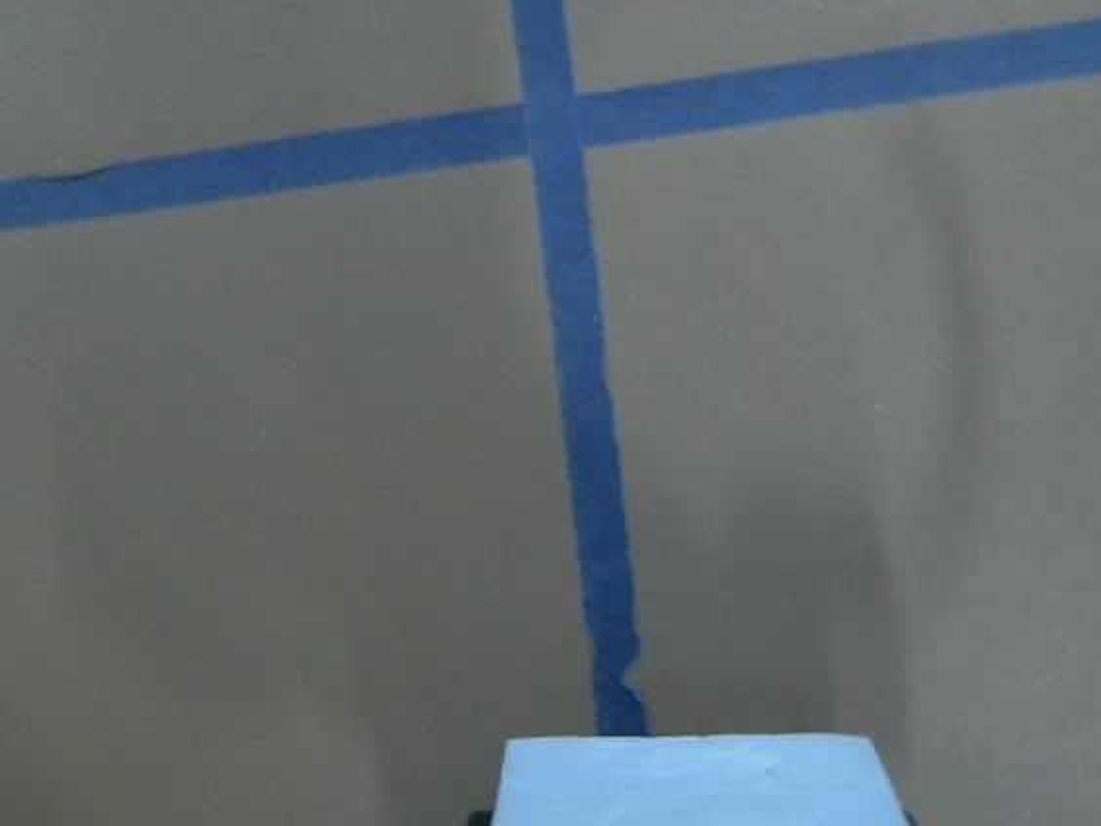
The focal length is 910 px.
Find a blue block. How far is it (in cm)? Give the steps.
Location: (717, 778)
Edges: (502, 780), (887, 780)
Span in the image = 887 - 502 = 385 px
True span ≈ 5.7 cm
Depth = focal length * true span / span in the image = 910 * 5.7 / 385 = 13.5 cm
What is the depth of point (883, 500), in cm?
16.5
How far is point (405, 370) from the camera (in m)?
0.173
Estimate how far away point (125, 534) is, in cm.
17.9
